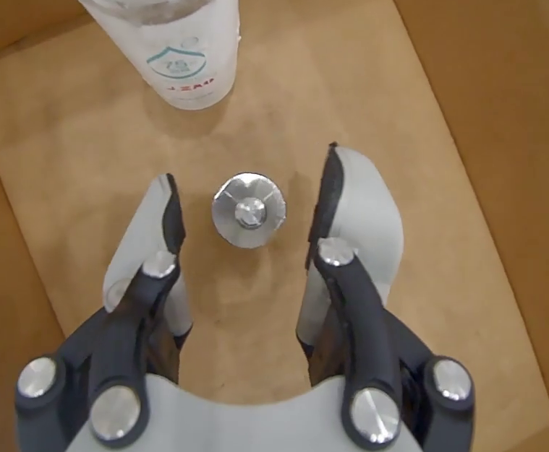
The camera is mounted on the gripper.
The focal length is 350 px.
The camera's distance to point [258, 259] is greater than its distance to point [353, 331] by 8.6 cm.
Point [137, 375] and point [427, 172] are 14.8 cm apart.
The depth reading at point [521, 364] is 18.2 cm.
